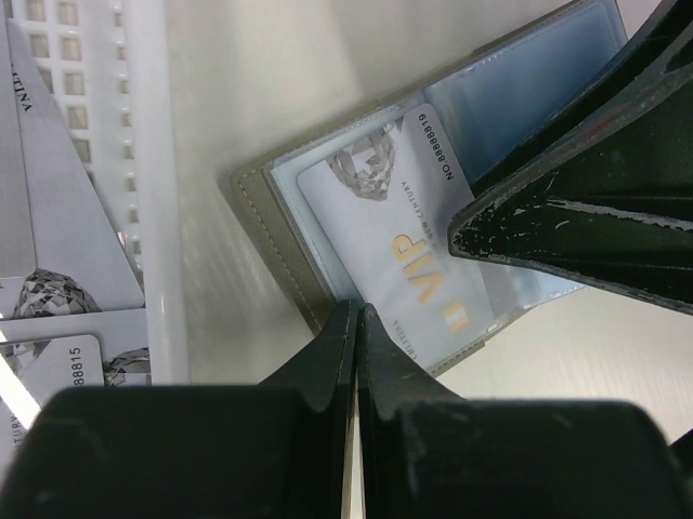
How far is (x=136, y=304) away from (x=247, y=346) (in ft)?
0.125

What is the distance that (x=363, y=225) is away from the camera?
0.146m

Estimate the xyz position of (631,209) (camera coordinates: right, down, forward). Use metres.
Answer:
(0.073, -0.013, 0.109)

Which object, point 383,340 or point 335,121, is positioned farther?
point 335,121

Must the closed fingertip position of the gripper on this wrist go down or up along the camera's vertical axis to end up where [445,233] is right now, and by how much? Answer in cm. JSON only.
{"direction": "up", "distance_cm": 2.9}

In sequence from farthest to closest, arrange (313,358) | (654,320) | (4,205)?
(654,320) > (4,205) > (313,358)

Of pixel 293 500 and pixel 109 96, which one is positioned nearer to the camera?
pixel 293 500

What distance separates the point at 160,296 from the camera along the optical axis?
0.317 feet

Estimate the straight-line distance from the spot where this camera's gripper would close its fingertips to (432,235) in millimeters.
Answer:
40

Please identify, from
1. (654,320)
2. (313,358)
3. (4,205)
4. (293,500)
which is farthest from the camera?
(654,320)

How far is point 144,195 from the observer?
9.5 cm

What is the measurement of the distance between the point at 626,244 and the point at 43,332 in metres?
0.165

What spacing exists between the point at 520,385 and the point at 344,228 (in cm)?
10.8

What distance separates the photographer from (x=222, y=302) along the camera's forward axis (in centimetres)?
14.2

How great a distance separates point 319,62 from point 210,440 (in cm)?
14.0

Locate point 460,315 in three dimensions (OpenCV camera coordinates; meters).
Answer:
(0.041, 0.021, 0.161)

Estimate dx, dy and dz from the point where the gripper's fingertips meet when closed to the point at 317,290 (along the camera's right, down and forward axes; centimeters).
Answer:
(-1.3, -0.9, -0.3)

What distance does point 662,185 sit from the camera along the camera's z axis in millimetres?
105

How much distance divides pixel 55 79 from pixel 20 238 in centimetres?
4.6

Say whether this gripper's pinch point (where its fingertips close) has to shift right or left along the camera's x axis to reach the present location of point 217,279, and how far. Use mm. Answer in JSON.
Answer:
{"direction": "left", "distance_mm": 46}

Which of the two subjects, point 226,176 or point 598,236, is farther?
point 226,176

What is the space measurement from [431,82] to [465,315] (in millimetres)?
87

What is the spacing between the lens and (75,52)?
12.1cm

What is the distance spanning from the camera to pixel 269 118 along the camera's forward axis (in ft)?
0.464

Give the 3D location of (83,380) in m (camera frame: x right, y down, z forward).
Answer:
(-0.078, 0.035, 0.122)

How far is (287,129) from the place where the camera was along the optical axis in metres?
0.144

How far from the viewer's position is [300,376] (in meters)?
0.083
